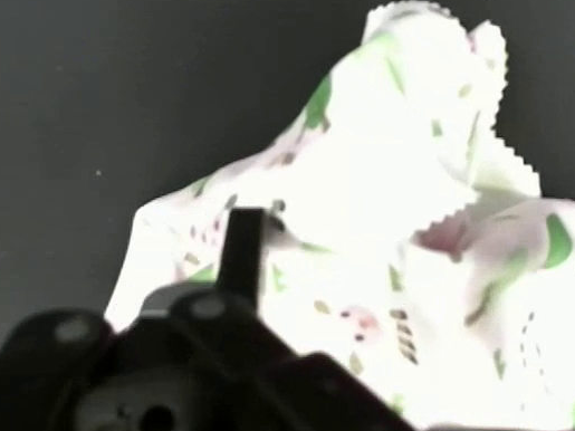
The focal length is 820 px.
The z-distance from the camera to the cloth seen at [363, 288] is 0.17 m.
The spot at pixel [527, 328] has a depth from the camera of 0.19 m.
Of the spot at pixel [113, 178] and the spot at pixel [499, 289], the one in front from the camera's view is the spot at pixel [499, 289].
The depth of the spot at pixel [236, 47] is 0.20 m.
